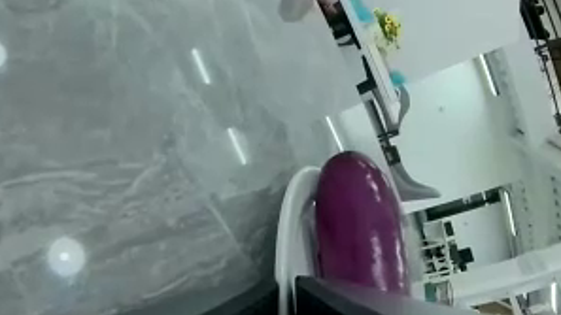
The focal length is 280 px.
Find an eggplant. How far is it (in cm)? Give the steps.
Position in the image: (357, 217)
Endpoints: (316, 224), (401, 220)
Apparent size = √((401 - 316)² + (224 - 220)²) = 85 px
Actual size ≈ 4.4 cm
Distance from the camera = focal length × actual size / apparent size = 280 × 4.4 / 85 = 14.5 cm
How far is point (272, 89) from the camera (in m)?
0.200
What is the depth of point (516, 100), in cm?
351.2
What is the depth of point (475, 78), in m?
4.528
